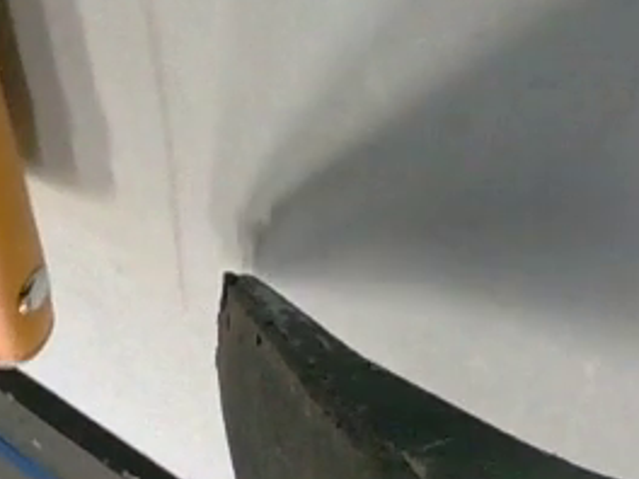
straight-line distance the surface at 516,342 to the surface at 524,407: 0.014 m
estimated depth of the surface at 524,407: 0.140 m
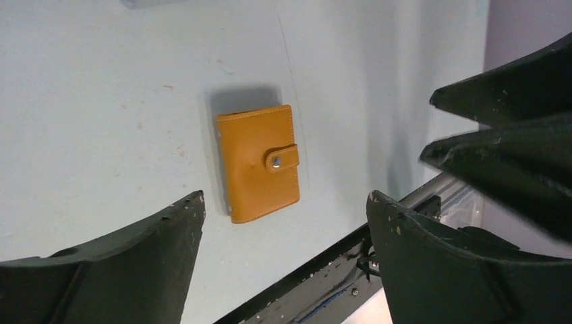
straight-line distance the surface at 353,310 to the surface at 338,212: 0.180 m
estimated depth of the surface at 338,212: 0.383 m
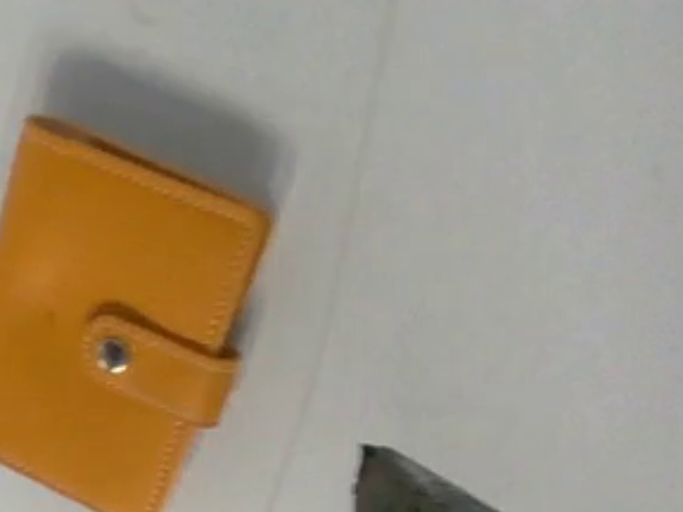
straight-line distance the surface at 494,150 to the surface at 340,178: 0.038 m
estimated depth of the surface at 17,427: 0.292 m
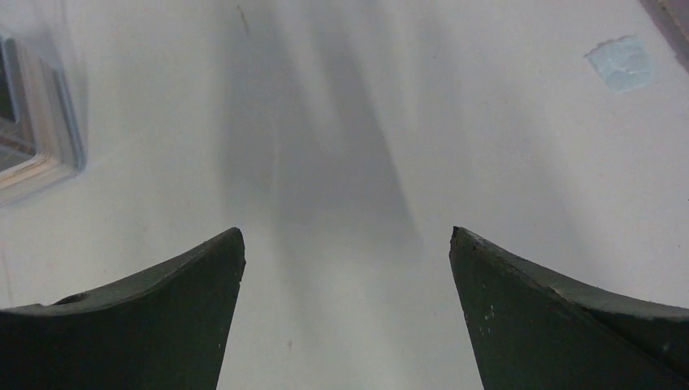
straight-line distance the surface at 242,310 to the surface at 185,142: 0.113 m
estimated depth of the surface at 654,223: 0.188 m
